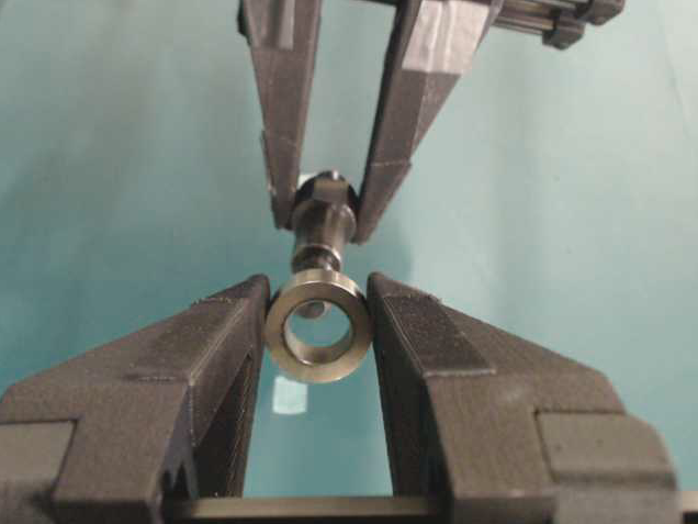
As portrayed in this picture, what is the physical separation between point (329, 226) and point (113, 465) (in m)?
0.078

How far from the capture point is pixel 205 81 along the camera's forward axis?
0.909 ft

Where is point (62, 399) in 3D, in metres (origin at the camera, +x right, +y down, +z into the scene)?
(-0.031, 0.015, 0.076)

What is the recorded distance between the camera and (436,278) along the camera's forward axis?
0.879 ft

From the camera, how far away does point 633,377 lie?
0.891 ft

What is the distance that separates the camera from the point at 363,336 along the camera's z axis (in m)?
0.152

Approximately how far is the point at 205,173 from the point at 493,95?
131 mm

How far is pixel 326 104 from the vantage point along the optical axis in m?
0.281

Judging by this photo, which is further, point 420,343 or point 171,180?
point 171,180

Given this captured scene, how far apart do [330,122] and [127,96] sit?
0.261ft

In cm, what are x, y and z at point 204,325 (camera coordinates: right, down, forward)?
(-2.2, 1.0, 10.5)

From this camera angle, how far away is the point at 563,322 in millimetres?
272

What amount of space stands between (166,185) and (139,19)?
0.075 m

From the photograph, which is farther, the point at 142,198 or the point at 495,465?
the point at 142,198

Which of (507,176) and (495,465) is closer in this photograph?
(495,465)

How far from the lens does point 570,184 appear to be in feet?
0.966

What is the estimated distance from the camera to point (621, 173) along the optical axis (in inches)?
11.89
